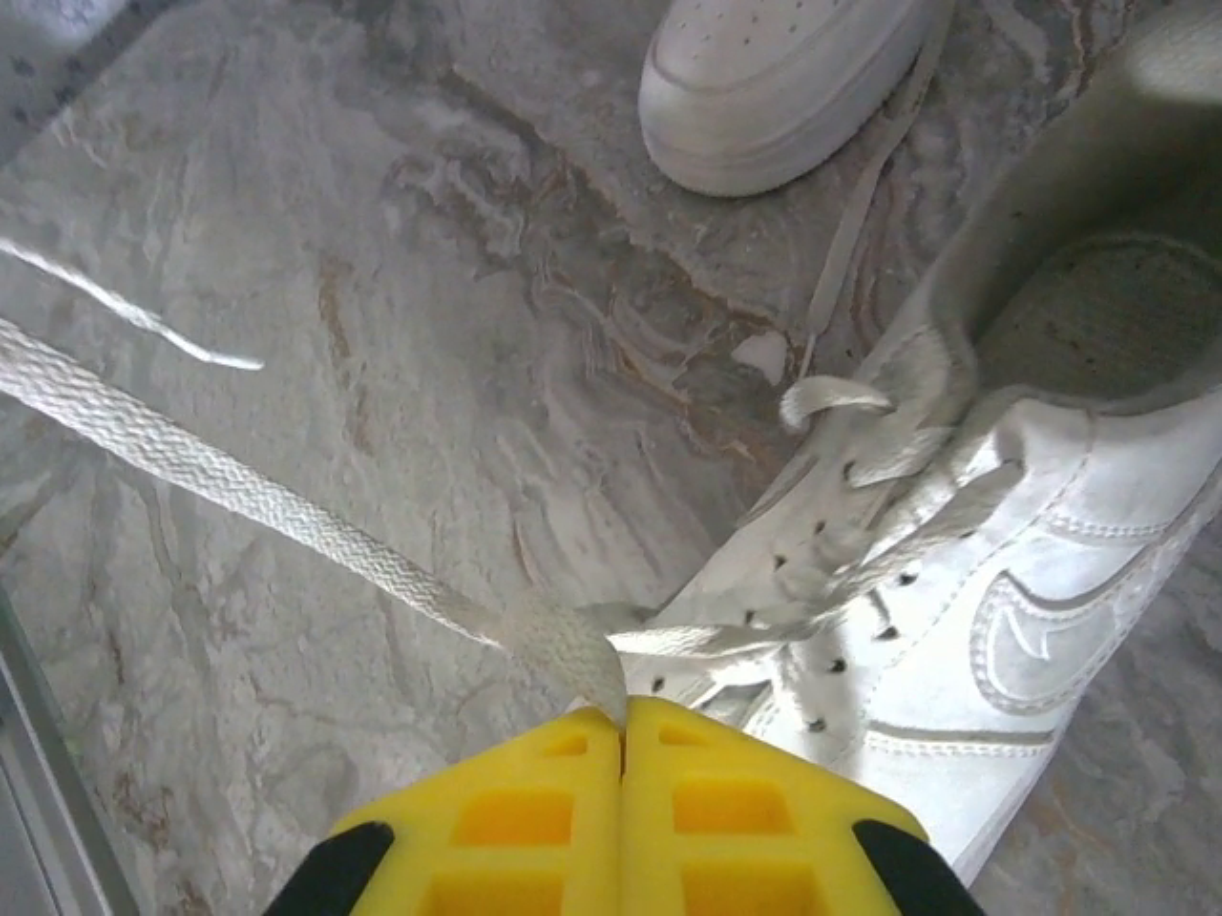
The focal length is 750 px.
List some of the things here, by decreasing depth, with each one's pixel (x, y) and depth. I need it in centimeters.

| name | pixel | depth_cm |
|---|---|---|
| white sneaker | [737, 98] | 25.9 |
| white sneaker | [919, 609] | 14.2 |

